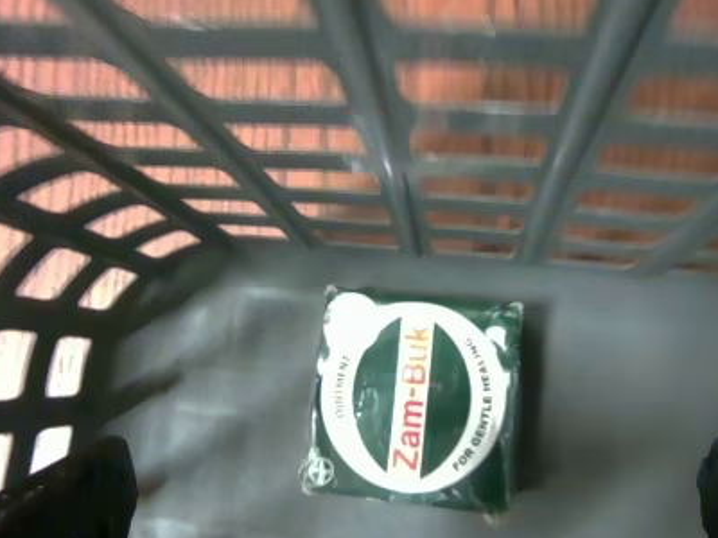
- Less than 20 cm between the lens and the point at [257, 135]?
- yep
- Which of the point at [236, 225] and the point at [96, 26] is at the greater distance from the camera? Tell me briefly.
- The point at [236, 225] is deeper.
- The point at [219, 8] or the point at [243, 364]: which one is nearer the camera? Tell me briefly.
- the point at [219, 8]
- What depth does the camera see the point at [56, 264] at (cm)? Tell me briefly.
- Roughly 17 cm from the viewpoint.
